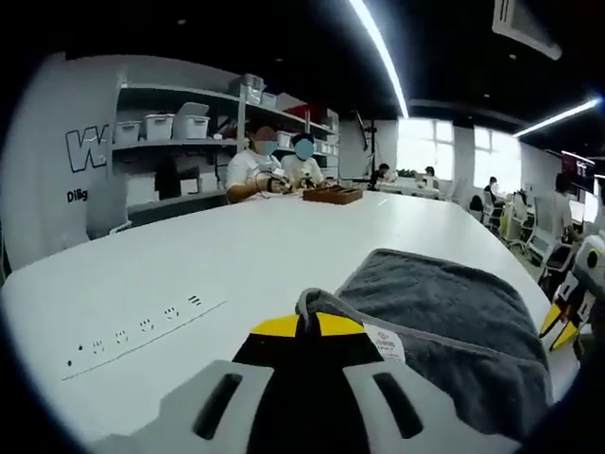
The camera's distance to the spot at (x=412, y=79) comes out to 277 cm.
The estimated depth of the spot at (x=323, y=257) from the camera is 40 cm.
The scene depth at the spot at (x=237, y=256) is 39 cm.
